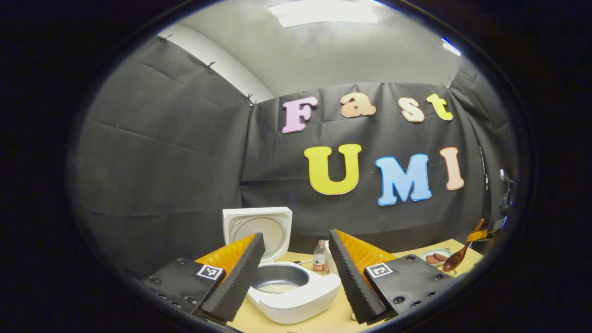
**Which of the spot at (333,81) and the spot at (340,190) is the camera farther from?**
The spot at (333,81).

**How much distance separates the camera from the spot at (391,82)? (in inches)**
31.8 inches, roughly.

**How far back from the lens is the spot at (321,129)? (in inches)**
Roughly 38.2 inches.

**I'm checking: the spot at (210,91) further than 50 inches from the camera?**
no

